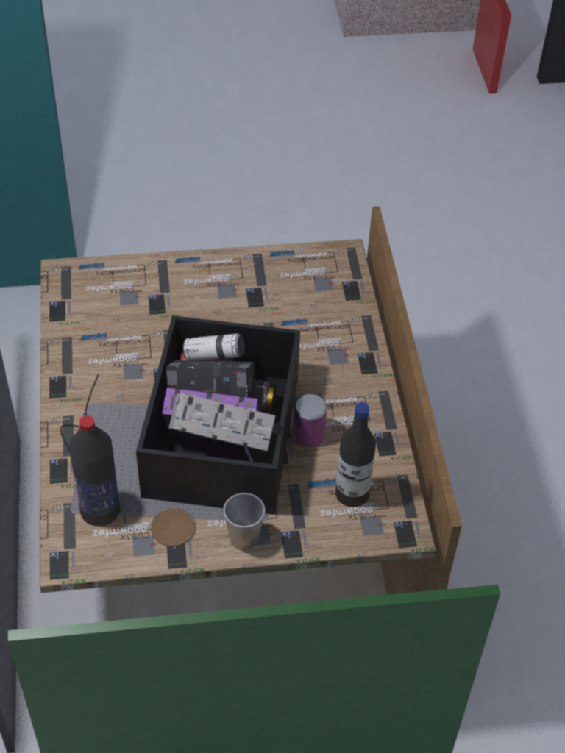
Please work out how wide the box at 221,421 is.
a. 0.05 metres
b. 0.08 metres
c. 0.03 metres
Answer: b
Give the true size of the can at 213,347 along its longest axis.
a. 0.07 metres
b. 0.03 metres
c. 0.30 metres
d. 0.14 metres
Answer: d
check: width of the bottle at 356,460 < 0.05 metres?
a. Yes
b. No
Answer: b
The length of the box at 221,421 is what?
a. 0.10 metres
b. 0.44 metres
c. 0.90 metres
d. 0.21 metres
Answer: d
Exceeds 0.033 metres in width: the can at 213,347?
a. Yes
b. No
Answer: a
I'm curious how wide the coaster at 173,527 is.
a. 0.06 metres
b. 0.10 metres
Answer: b
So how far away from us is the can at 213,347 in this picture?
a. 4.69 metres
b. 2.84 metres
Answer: b
